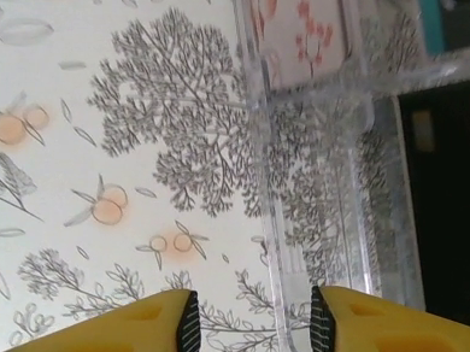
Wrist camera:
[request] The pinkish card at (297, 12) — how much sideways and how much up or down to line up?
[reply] Right: 1.3 cm / up: 4.4 cm
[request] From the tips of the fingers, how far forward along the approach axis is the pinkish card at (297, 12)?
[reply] 7.2 cm
